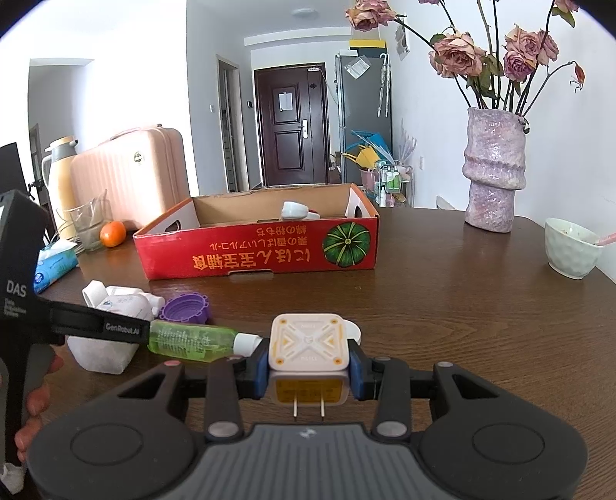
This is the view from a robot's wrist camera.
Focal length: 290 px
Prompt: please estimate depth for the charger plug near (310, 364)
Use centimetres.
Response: Roughly 11.7 centimetres from the viewpoint.

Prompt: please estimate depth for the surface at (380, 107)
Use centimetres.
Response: Roughly 253.7 centimetres from the viewpoint.

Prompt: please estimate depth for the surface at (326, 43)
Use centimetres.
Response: Roughly 342.7 centimetres from the viewpoint.

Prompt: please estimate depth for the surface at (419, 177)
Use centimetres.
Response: Roughly 174.4 centimetres from the viewpoint.

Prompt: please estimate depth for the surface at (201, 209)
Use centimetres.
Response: Roughly 54.9 centimetres from the viewpoint.

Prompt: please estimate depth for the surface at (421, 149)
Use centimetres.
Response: Roughly 165.3 centimetres from the viewpoint.

